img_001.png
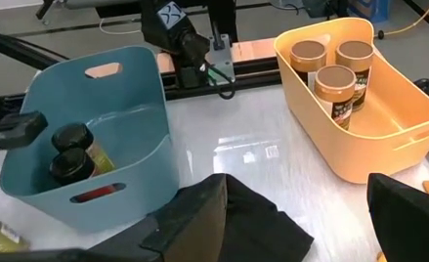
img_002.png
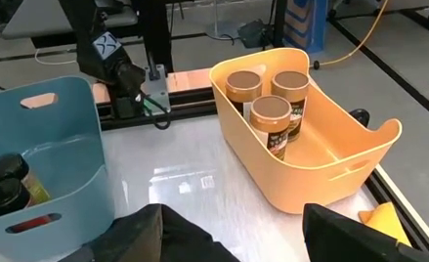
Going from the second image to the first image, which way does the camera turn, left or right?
left
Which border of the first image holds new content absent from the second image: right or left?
left
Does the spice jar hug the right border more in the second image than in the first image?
no
